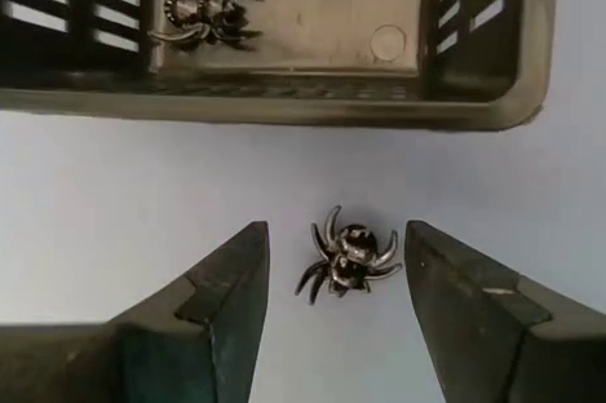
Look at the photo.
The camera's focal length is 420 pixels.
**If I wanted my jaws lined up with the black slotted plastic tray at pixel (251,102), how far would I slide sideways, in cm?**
1.9cm left

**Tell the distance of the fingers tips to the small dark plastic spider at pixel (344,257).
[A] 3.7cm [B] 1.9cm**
B

